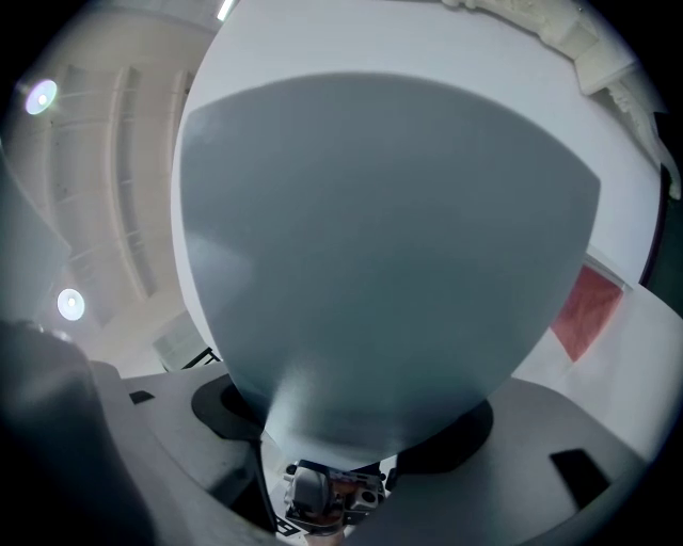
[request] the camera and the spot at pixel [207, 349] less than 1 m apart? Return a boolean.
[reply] false
